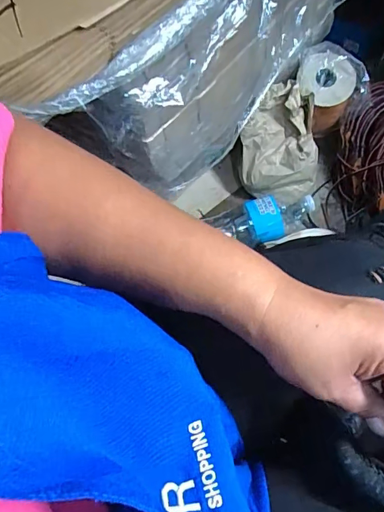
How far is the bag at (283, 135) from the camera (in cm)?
80.2
